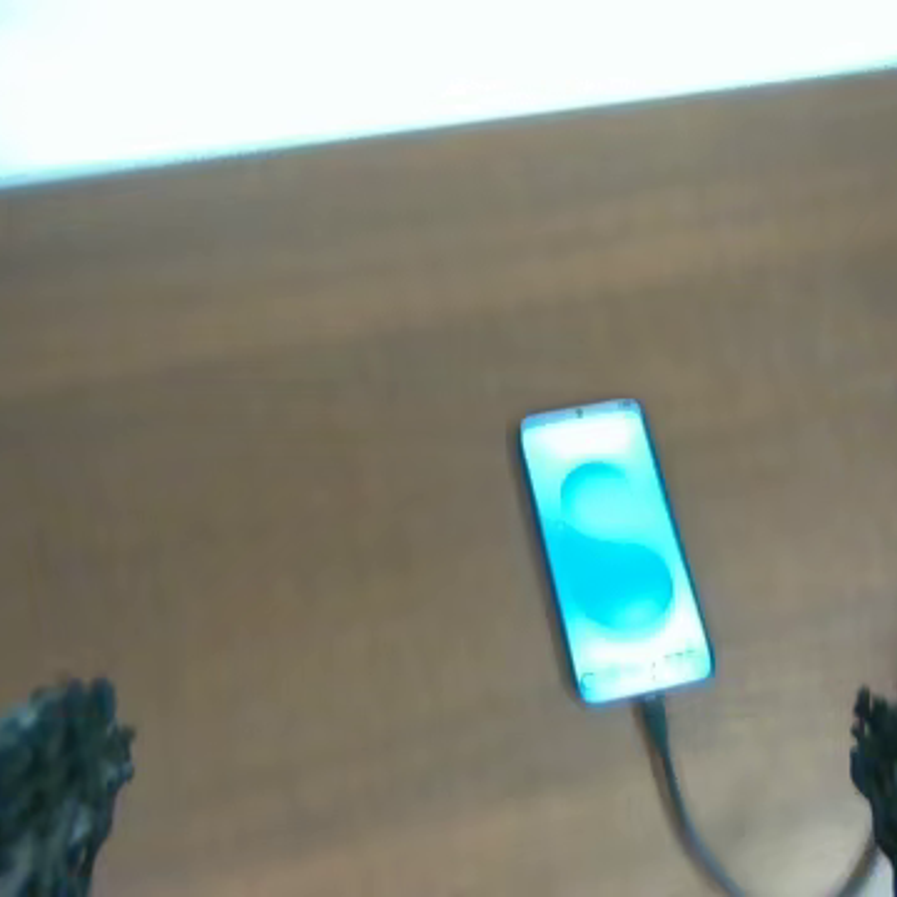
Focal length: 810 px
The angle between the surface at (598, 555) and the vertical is 87°.
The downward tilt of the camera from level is 69°.
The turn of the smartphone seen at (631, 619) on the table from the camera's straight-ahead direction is 11°.
